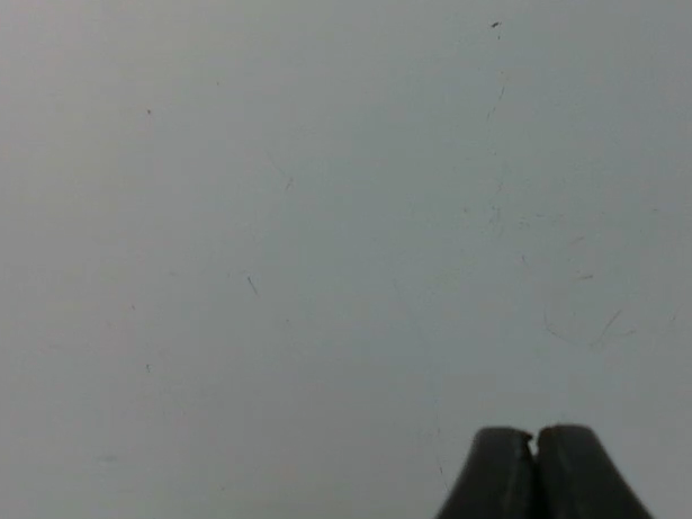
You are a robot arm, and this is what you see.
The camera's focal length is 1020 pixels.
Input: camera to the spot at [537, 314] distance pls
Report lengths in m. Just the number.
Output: 0.616
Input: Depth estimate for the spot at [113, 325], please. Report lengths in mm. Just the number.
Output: 768
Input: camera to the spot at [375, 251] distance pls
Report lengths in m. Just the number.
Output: 0.653
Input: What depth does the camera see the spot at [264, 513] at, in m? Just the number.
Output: 0.765
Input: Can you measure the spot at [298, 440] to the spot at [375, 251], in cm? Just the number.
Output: 16.1
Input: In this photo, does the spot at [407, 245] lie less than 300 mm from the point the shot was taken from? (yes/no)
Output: no
